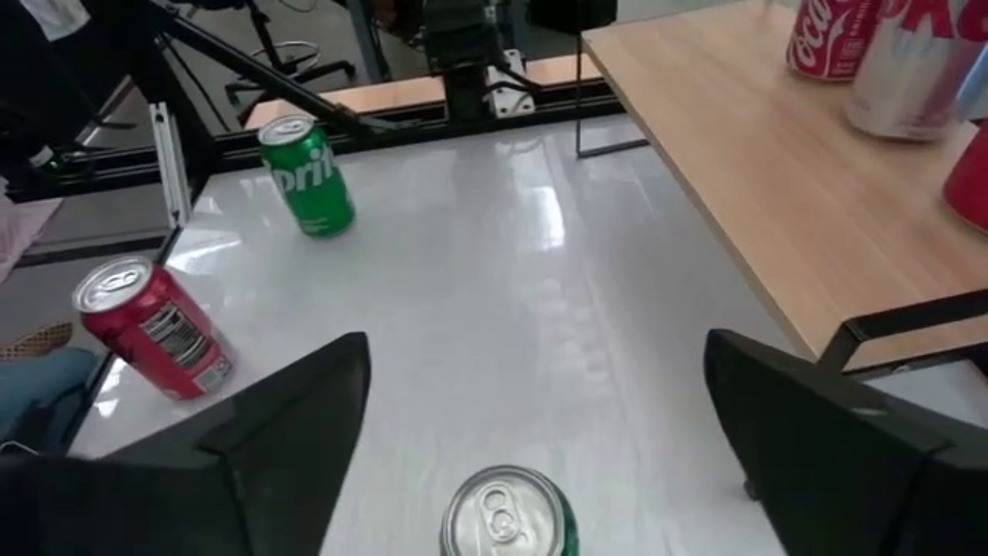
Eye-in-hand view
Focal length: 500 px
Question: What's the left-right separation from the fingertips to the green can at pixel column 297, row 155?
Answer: Left by 201 mm.

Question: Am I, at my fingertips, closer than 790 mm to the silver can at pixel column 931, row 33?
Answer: Yes.

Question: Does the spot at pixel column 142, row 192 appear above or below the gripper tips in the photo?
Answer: Above.

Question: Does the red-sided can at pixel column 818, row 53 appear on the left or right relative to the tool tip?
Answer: Right.

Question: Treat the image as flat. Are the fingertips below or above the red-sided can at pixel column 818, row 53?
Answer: Below.

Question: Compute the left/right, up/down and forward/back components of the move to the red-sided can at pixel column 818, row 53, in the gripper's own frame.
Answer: Right by 238 mm, up by 84 mm and forward by 318 mm.

